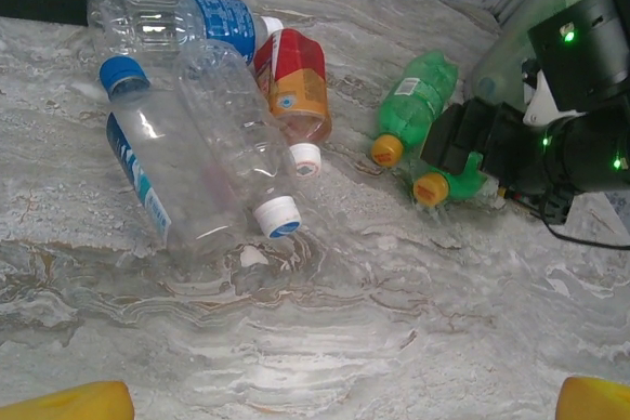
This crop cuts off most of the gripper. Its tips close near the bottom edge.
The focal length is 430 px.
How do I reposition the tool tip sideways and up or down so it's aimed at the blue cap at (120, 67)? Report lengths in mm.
Lining the jaws up with the blue cap at (120, 67) requires a translation of 160 millimeters left and 56 millimeters up.

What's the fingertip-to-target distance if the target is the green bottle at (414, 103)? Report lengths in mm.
From the fingertips, the distance to the green bottle at (414, 103) comes to 385 millimeters.

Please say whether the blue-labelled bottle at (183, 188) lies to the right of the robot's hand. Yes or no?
No

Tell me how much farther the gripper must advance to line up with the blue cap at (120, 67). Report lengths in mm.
The forward offset of the blue cap at (120, 67) from the gripper's fingertips along the tool axis is 258 millimeters.

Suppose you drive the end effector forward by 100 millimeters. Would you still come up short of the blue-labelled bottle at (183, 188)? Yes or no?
Yes

